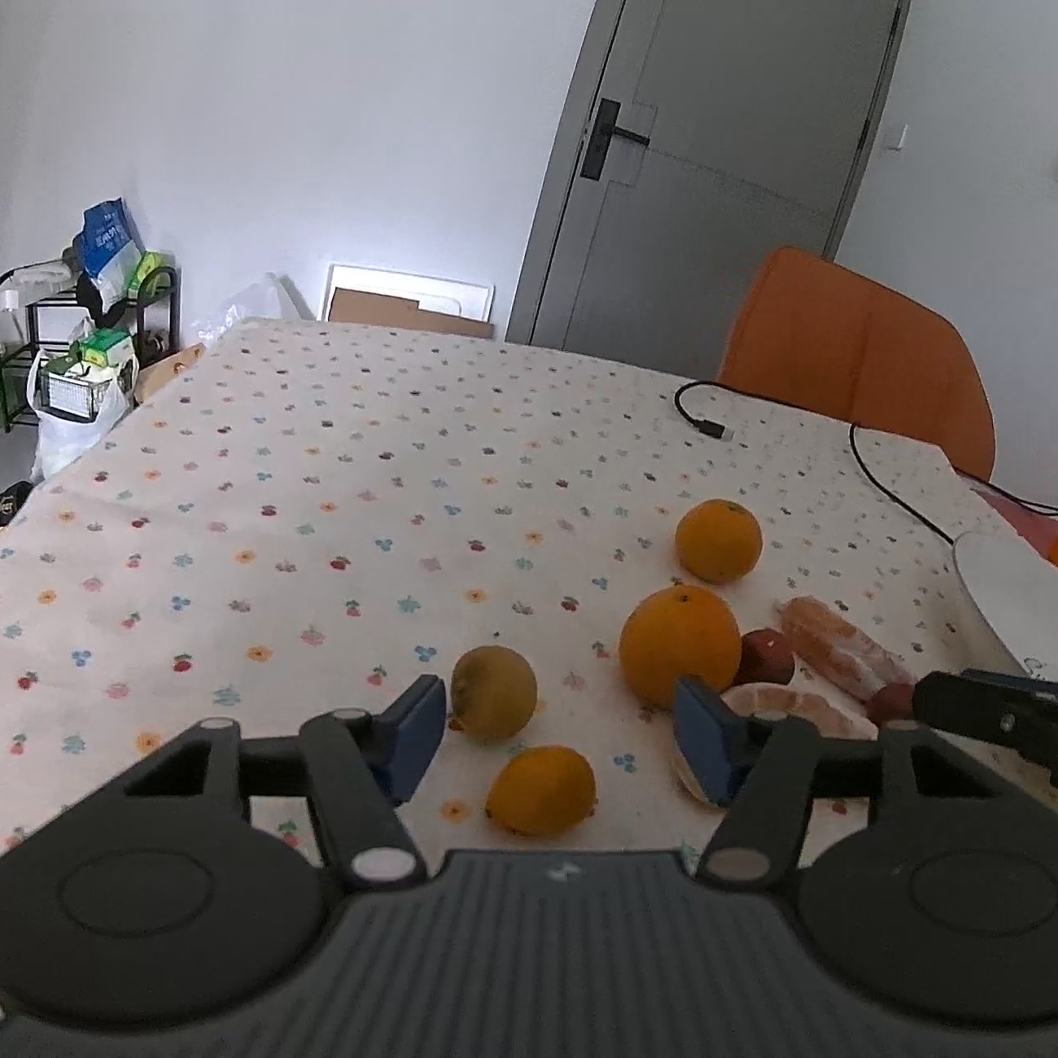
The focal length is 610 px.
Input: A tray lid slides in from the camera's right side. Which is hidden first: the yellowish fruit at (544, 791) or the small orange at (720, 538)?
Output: the small orange
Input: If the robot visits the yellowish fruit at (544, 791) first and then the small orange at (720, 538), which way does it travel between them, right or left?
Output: right
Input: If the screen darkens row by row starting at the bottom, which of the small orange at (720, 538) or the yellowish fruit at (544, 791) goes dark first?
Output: the yellowish fruit
